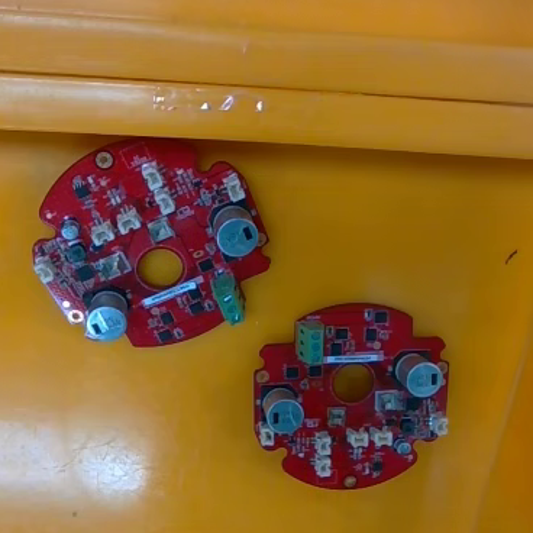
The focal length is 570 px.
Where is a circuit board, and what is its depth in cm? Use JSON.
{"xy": [394, 388], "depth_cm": 26.3}
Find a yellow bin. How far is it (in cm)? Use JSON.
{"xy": [16, 18], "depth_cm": 15.0}
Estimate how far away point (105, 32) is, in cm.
15.2
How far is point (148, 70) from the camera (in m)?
0.157
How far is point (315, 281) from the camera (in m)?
0.250
